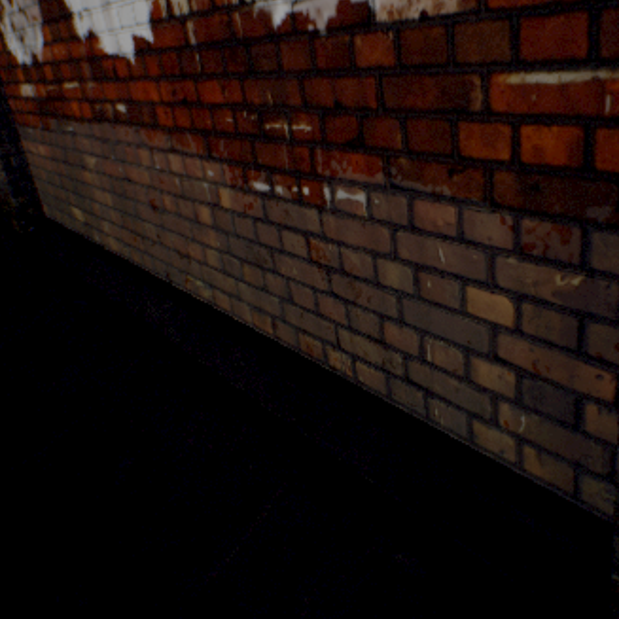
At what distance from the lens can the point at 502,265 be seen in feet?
4.09

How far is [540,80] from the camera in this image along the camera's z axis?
102 cm

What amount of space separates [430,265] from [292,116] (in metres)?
0.61

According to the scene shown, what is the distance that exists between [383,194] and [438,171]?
0.21 meters

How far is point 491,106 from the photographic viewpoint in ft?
3.70

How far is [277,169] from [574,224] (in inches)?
40.2

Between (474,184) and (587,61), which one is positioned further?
(474,184)

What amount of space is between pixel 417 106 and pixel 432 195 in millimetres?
198

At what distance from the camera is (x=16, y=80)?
160 inches

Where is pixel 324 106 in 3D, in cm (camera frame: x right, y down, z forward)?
(5, -53, 156)

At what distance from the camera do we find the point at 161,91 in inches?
92.1

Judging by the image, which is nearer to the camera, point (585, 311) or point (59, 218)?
point (585, 311)

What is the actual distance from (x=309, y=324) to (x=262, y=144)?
60cm

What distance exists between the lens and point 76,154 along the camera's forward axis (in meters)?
3.54

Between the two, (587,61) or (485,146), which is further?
(485,146)

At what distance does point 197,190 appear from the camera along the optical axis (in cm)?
239

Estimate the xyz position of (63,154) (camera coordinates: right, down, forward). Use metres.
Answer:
(-1.42, -0.93, 3.77)

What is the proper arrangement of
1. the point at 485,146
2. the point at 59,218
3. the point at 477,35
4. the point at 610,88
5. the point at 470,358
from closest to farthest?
the point at 610,88 < the point at 477,35 < the point at 485,146 < the point at 470,358 < the point at 59,218

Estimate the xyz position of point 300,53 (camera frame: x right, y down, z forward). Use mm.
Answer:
(-17, -669, 1565)

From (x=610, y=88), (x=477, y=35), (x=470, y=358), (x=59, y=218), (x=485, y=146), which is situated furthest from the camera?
(x=59, y=218)

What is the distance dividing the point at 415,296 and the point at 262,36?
840 mm

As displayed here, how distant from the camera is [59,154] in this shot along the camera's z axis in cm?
383

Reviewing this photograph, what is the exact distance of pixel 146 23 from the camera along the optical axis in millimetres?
2241
